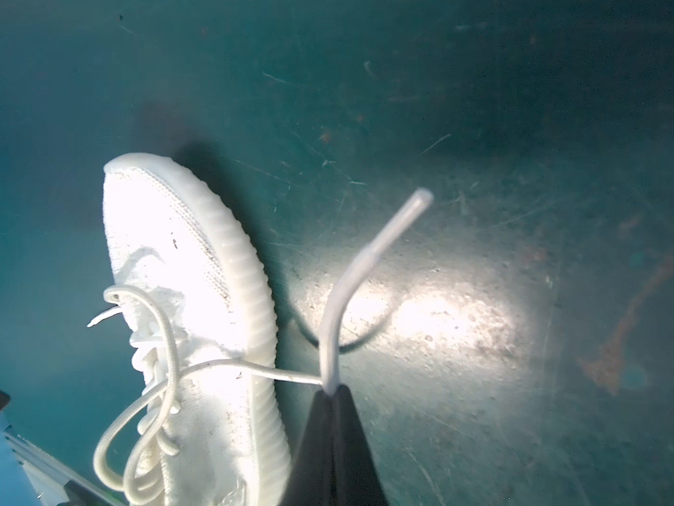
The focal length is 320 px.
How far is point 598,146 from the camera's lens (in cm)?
10.5

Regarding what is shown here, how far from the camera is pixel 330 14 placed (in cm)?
11.9

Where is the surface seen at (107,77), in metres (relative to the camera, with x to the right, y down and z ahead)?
(-0.136, -0.097, 0.178)

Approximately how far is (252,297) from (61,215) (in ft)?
0.668

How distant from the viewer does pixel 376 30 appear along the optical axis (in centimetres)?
11.5

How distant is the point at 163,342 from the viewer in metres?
0.172

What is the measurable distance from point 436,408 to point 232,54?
192 mm

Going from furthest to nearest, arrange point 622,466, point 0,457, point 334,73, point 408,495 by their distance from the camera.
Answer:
1. point 0,457
2. point 408,495
3. point 622,466
4. point 334,73

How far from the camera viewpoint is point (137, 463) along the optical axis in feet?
0.583

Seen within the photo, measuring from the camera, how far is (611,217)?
0.112 meters

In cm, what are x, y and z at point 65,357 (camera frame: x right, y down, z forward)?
(-30.3, 10.7, 36.2)

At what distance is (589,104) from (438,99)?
0.047 metres

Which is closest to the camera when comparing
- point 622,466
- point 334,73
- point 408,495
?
point 334,73

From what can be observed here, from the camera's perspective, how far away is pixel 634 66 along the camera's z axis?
9.4 cm

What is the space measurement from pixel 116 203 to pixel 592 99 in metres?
0.210

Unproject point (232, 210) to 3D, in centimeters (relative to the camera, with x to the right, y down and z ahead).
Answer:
(-5.9, -2.3, 17.9)

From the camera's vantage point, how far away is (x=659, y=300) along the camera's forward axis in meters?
0.117

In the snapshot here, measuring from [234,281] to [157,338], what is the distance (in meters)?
0.052

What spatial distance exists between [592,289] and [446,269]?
5.1cm

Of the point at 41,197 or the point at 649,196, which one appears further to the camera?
the point at 41,197

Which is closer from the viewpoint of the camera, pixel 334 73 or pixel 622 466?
pixel 334 73

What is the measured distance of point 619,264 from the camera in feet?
0.384

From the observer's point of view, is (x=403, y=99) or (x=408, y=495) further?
(x=408, y=495)
